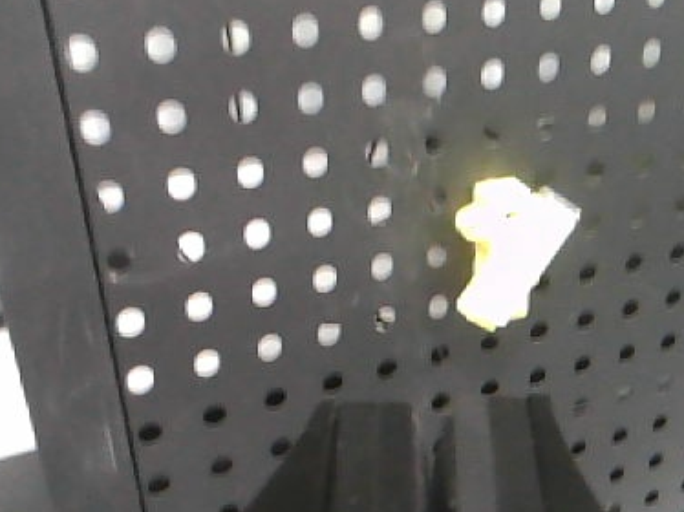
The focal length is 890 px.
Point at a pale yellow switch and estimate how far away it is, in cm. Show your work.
Position in the image: (518, 225)
Opposite edges: (463, 315), (531, 190)
Apparent span = √((531 - 463)² + (315 - 190)²) = 142 px
True span ≈ 3.7 cm
Depth = focal length × true span / apparent span = 890 × 3.7 / 142 = 23.2 cm
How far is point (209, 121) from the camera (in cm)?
20.0
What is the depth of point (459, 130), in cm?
22.6
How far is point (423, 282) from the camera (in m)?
0.238
